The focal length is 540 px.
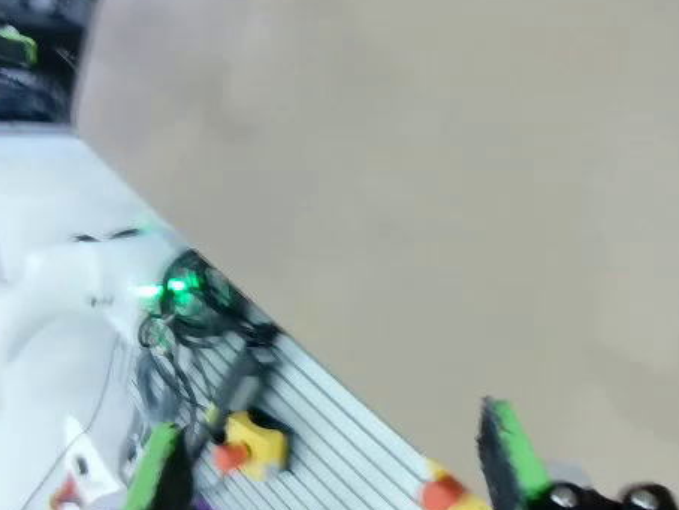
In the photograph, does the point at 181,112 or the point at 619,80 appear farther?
the point at 181,112

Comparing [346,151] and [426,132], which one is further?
[346,151]

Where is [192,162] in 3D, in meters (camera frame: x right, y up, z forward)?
(-0.180, 0.114, 0.638)

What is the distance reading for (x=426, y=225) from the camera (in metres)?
0.455

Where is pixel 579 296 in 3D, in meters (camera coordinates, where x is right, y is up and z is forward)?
(0.190, -0.032, 0.396)

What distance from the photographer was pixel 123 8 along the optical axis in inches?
28.62

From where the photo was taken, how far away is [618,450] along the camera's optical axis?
0.384 meters

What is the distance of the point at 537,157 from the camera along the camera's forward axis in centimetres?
40.9

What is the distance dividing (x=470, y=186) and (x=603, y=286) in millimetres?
135

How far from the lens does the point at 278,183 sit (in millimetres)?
548

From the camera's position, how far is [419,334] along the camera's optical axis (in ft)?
1.554

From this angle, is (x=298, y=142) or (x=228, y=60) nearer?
(x=298, y=142)

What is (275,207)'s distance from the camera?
0.552 metres

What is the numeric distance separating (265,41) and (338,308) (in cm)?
29.7

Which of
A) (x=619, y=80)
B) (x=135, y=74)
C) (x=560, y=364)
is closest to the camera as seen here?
(x=619, y=80)

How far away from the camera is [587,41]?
0.370m

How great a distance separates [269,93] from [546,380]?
0.392 meters

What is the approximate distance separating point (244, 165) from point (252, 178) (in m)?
0.020

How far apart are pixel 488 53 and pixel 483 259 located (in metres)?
0.173

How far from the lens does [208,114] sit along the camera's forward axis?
0.610 m

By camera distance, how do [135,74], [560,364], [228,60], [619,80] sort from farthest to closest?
[135,74]
[228,60]
[560,364]
[619,80]

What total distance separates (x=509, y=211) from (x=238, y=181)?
0.300 m

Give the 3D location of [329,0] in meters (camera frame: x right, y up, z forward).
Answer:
(-0.010, 0.254, 0.498)
